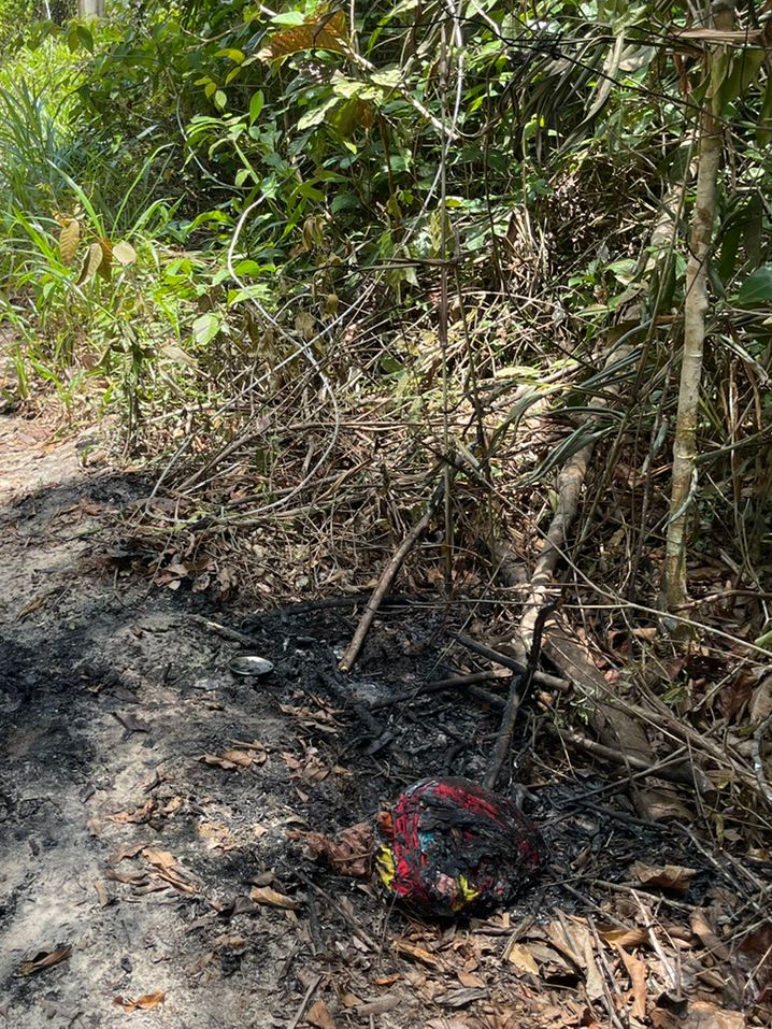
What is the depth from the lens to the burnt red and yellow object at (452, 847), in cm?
198.4
